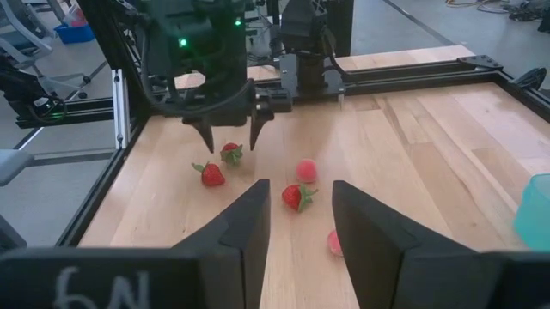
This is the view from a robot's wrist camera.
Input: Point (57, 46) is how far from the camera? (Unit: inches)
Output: About 146.9 inches
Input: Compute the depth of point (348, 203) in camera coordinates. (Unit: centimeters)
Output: About 8.7 centimeters
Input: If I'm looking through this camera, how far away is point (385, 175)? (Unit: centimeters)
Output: About 40.1 centimeters
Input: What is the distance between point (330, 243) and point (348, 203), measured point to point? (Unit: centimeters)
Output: About 24.9 centimeters
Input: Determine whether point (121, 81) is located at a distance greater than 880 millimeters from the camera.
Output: Nope
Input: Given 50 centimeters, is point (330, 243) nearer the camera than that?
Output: Yep
